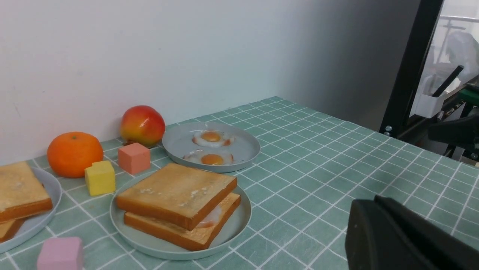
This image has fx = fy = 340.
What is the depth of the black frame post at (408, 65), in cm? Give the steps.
True size ≈ 5.0 cm
Endpoints: (401, 63), (422, 70)
Size in the image = √((422 − 401)² + (70 − 63)²) = 22 px
Depth = focal length × true size / size in the image = 340 × 5.0 / 22 = 77.3 cm
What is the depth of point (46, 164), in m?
0.53
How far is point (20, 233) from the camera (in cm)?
38.2
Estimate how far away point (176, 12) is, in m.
0.64
